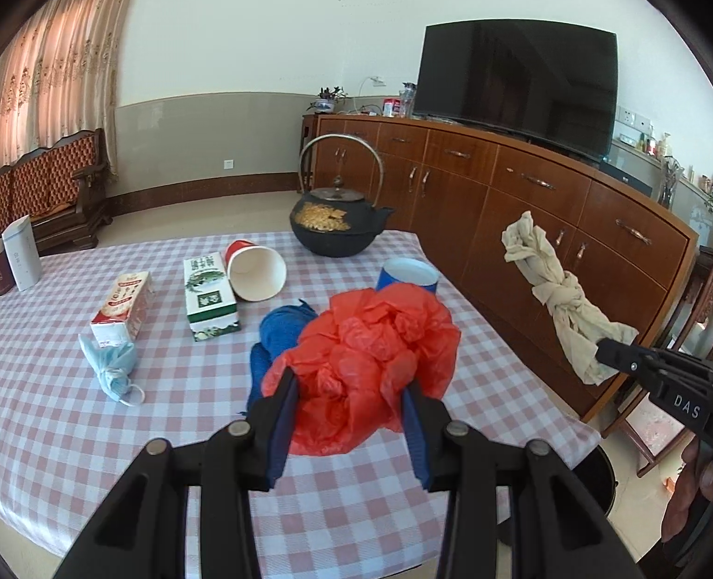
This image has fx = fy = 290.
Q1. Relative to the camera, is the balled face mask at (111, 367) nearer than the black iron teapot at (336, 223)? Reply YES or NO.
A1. YES

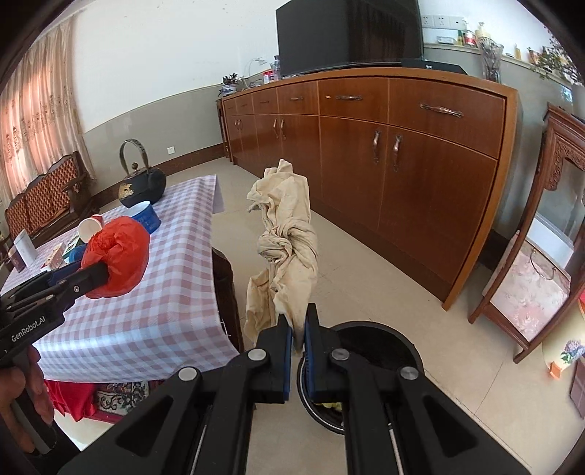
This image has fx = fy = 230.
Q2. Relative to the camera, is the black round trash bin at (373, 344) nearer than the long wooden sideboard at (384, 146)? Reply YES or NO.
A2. YES

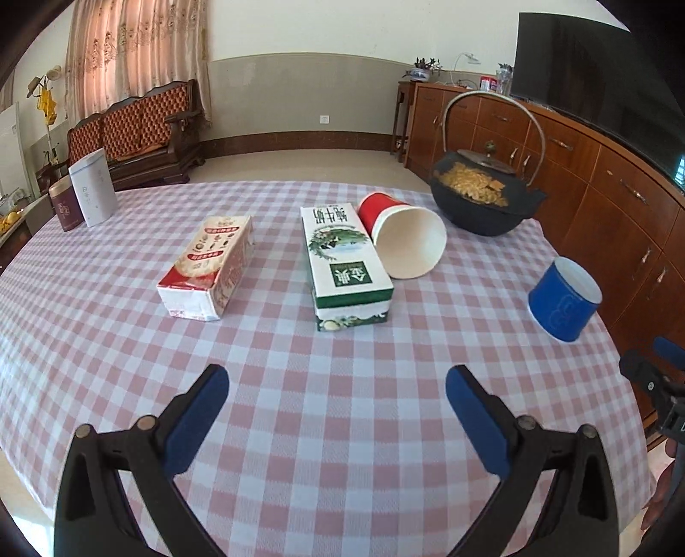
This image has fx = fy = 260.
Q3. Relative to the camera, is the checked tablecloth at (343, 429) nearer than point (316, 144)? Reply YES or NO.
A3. YES

